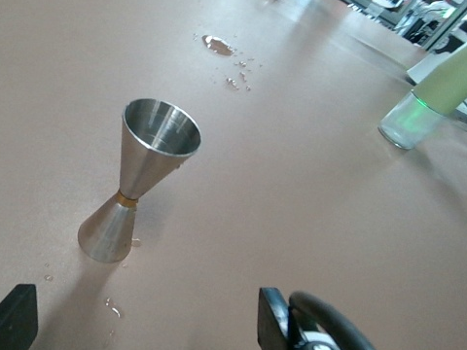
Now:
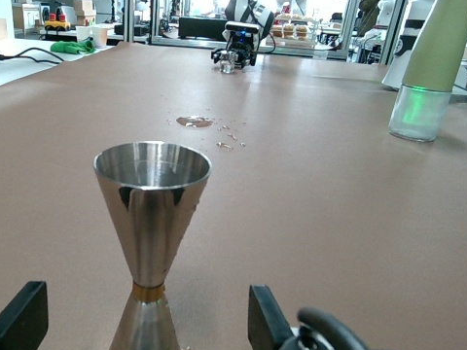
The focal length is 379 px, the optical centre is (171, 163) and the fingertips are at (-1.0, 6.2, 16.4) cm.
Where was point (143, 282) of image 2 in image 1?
[125, 192]
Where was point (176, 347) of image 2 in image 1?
[130, 237]
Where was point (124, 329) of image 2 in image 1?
[100, 215]
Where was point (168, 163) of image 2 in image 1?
[175, 124]
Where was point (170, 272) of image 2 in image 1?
[145, 193]
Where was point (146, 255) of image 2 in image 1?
[134, 180]
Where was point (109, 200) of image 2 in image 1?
[124, 138]
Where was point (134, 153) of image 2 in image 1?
[154, 106]
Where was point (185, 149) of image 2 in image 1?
[191, 121]
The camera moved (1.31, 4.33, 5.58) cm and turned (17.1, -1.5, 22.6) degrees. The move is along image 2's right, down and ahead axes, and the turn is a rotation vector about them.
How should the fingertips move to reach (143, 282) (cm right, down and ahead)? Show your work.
Same point in image 1: (125, 192)
Lens distortion: small
Corrected for the turn = (125, 192) rotated by (-17.1, 1.5, -22.6) degrees = (171, 324)
Disparity in y = 324 - 282 = 42 px
Pixels from centre = 324 - 163 = 161 px
Depth = (focal length * move down - pixels from centre * move ahead) / disparity = (379 * 4.33 - 161 * 5.58) / 42 = (1641.07 - 898.38) / 42 = 742.69 / 42 = 17.7 cm
Right of the camera = (x - centre x) * depth / focal length = (143 - 171) * 17.7 / 379 = -1.3 cm
Down from the camera = (y - centre y) * depth / focal length = (282 - 163) * 17.7 / 379 = 5.6 cm
From the fingertips = (right, down, depth) - fingertips = (-1.3, 5.6, 17.7) - (-1.0, 6.2, 16.4) = (-0.3, -0.6, 1.3) cm
If I closed now, would that point be between the fingertips? maybe
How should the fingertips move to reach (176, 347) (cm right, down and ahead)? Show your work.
Same point in image 1: (130, 237)
Lens distortion: small
Corrected for the turn = (130, 237) rotated by (-17.1, 1.5, -22.6) degrees = (195, 372)
Disparity in y = 372 - 347 = 25 px
Pixels from centre = 372 - 163 = 209 px
Depth = (focal length * move down - pixels from centre * move ahead) / disparity = (379 * 4.33 - 209 * 5.58) / 25 = (1641.07 - 1166.22) / 25 = 474.85 / 25 = 19.0 cm
Right of the camera = (x - centre x) * depth / focal length = (176 - 171) * 19.0 / 379 = 0.3 cm
Down from the camera = (y - centre y) * depth / focal length = (347 - 163) * 19.0 / 379 = 9.2 cm
From the fingertips = (right, down, depth) - fingertips = (0.3, 9.2, 19.0) - (-1.0, 6.2, 16.4) = (1.3, 3.0, 2.6) cm
If I closed now, would that point be between the fingertips? no
